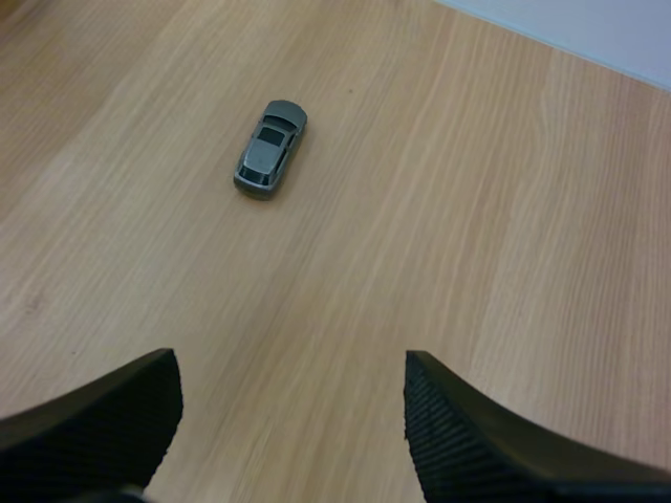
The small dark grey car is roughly 2.5 centimetres across.
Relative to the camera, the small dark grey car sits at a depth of 23.6 centimetres.
